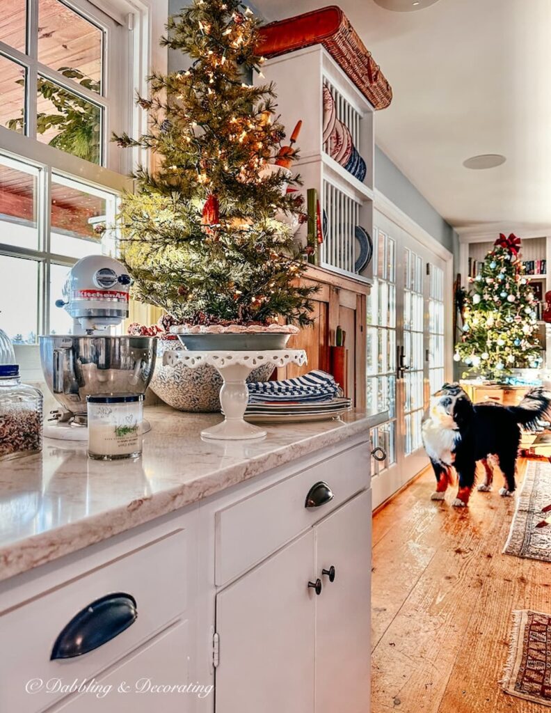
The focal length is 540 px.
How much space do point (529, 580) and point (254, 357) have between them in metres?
2.25

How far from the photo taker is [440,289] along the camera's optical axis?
18.8 feet

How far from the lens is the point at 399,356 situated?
4.28 metres

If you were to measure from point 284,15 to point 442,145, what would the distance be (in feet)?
5.99

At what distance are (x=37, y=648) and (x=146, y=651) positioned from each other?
18 centimetres

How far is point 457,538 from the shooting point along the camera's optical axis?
314cm

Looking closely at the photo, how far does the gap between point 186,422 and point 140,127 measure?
906mm

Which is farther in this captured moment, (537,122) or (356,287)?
(537,122)

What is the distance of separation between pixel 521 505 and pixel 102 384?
359 cm

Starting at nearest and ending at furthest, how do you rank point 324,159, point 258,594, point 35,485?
1. point 35,485
2. point 258,594
3. point 324,159

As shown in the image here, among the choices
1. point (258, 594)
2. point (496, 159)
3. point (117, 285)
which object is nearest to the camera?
point (258, 594)

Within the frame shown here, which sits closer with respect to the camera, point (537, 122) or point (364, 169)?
point (364, 169)

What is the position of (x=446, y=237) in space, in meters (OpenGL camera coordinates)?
(1.87, 1.30, -5.89)

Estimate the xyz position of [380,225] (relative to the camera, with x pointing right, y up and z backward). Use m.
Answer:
(0.75, 0.95, -3.90)

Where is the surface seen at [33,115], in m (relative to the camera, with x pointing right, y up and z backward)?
(-0.59, 0.59, -1.32)

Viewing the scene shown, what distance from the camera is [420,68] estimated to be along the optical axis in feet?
8.96

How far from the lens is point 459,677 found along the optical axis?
1.81 meters

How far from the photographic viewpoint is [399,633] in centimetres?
207

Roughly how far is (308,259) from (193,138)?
24.4 inches

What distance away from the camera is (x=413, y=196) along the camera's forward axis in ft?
15.1

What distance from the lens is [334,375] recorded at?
2.15m

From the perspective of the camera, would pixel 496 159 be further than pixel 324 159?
Yes

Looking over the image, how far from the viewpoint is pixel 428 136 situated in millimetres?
3594
